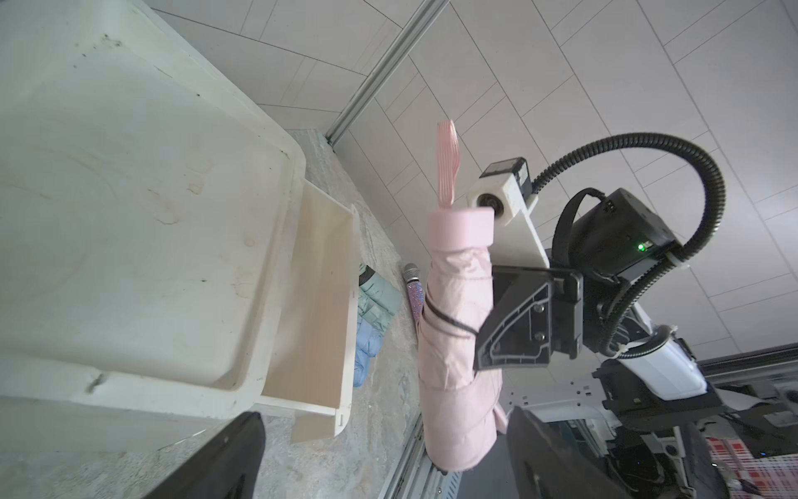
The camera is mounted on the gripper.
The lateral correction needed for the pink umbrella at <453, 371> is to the right.
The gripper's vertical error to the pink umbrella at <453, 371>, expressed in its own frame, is 0.044 m down.
